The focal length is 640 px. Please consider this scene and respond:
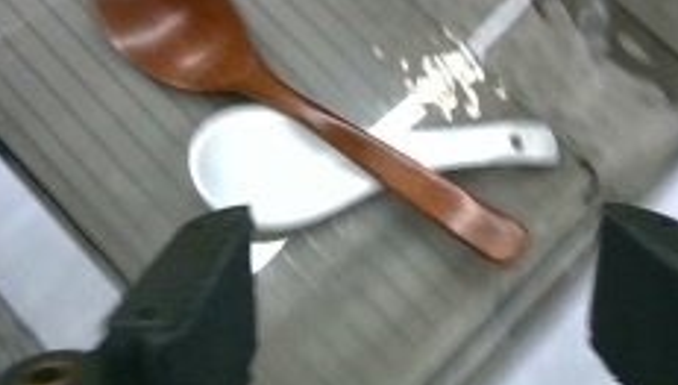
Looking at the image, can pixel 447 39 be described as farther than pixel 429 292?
Yes

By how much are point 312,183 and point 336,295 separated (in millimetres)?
41

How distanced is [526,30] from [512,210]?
0.258 ft

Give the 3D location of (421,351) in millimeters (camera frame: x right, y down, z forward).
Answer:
(29, 56, 224)

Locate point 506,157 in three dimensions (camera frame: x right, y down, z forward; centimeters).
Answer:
(6.3, -1.3, 23.5)

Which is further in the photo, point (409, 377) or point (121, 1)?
point (121, 1)

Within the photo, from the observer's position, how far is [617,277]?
91 millimetres

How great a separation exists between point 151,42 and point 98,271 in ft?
0.290

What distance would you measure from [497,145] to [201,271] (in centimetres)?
17.4

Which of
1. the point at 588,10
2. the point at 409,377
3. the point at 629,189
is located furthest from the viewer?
the point at 588,10

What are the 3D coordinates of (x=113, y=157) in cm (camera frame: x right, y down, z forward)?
(-8.3, -1.3, 24.1)

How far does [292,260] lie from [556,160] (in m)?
0.107

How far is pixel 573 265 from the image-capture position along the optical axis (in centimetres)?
23.6

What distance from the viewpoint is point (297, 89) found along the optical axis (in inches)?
9.88

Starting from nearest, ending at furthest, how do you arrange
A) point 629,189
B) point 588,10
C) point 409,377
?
point 409,377 < point 629,189 < point 588,10

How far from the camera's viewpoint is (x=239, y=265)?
3.53 inches

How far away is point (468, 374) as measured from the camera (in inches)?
8.79

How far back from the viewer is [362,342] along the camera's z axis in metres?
0.224

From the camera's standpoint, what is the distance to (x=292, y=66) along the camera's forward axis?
25.4 centimetres

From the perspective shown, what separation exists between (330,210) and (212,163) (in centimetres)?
4.3

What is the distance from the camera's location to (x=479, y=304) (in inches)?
9.03

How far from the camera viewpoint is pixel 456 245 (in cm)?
23.5
